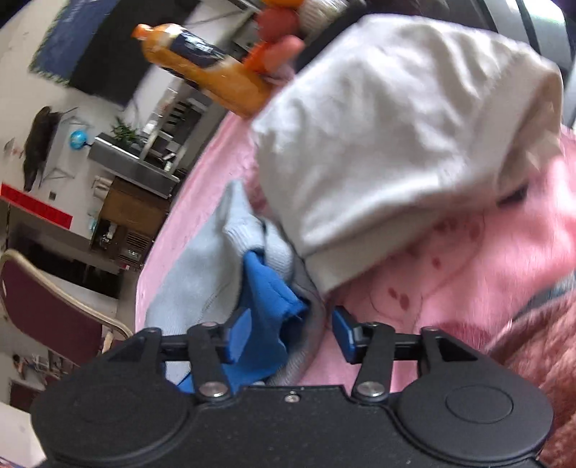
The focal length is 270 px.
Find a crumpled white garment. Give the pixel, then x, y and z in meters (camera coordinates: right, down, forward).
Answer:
[396, 126], at (0.056, -0.067, 0.129)

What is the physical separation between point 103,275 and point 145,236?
2006 mm

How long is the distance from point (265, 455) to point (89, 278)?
447.3cm

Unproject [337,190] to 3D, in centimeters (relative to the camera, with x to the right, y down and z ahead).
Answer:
(2.6, -3.5, 15.8)

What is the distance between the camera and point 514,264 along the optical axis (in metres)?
0.098

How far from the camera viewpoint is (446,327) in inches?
4.46

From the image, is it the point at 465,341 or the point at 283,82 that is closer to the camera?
the point at 465,341

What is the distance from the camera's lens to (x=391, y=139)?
132 millimetres

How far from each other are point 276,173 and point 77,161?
2.718m

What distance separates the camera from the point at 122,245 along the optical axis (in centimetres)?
221.2

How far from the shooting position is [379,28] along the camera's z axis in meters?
0.149

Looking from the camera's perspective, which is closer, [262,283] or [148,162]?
[262,283]

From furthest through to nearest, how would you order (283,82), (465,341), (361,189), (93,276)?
1. (93,276)
2. (283,82)
3. (361,189)
4. (465,341)

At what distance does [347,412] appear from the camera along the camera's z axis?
0.051m

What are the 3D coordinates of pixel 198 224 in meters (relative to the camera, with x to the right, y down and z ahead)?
(-0.146, -0.038, 0.395)

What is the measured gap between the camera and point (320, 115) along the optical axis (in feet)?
0.559

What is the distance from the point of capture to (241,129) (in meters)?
0.439
